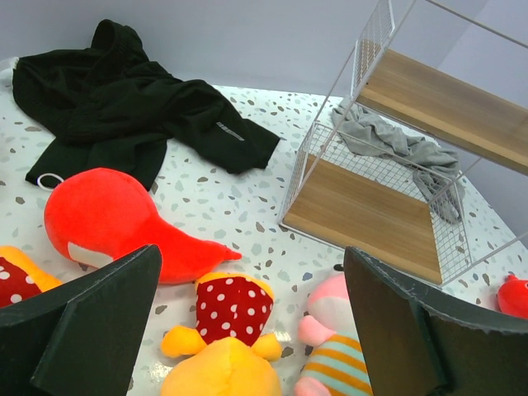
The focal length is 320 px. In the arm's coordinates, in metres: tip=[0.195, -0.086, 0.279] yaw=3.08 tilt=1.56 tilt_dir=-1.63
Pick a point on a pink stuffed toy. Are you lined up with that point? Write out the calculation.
Pink stuffed toy: pixel (334, 370)
Where the gripper would land if lowered straight down: (193, 365)
Gap right in the image ≈ 0.145 m
Gap up in the image ≈ 0.005 m
Image right, in the arm's axes = (cos(yaw), sin(yaw)) = (cos(3.08), sin(3.08)) = (-0.998, 0.062)
Image up, in the arm's axes = (-sin(yaw), cos(yaw)) = (-0.062, -0.998)
Move = gap right × image right + gap up × image up = 0.145 × (-0.998, 0.062) + 0.005 × (-0.062, -0.998) = (-0.145, 0.004) m
New position = tip + move = (0.195, -0.086) + (-0.145, 0.004) = (0.050, -0.082) m
Distance to move = √((-0.145)² + 0.004²) = 0.145 m
Lined up (within 0.02 m)? 0.145 ≥ 0.02, so no
